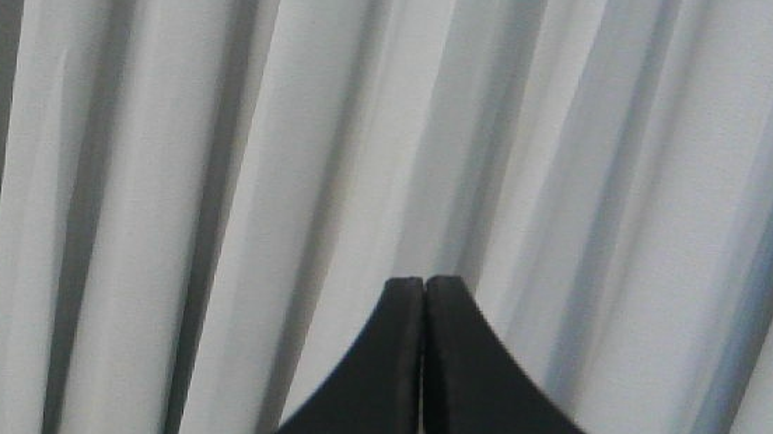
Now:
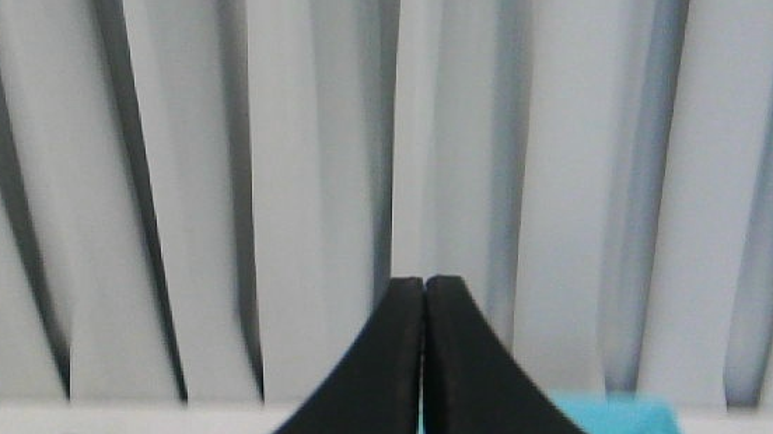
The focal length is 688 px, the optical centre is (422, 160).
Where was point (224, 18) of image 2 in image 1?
[304, 273]
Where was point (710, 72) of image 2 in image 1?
out of view
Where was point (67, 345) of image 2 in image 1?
out of view
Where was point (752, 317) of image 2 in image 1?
out of view
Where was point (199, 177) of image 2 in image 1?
[231, 411]
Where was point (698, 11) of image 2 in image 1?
[744, 421]
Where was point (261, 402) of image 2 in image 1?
out of view
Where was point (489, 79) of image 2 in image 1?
hidden
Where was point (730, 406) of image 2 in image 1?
out of view
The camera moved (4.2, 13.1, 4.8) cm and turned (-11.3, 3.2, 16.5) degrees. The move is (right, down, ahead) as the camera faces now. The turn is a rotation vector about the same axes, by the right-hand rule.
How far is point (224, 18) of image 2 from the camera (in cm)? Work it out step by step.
Same point in image 1: (304, 273)
Lens distortion: small
Without the rotation = (304, 273) rotated by (11.3, -3.2, -16.5) degrees = (284, 173)
Shift in y = 173 − 18 = 155 px
Pixels from centre = 173 − 160 = 13 px
Depth = (focal length × move down − pixels from centre × move ahead) ÷ shift = (688 × 13.1 − 13 × 4.8) ÷ 155 = (9012.8 − 62.4) ÷ 155 = 8950.4 ÷ 155 = 57.7 cm
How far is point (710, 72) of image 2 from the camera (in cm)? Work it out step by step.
Same point in image 1: out of view, so can't triangulate
Estimated depth ≈ 53.8 cm
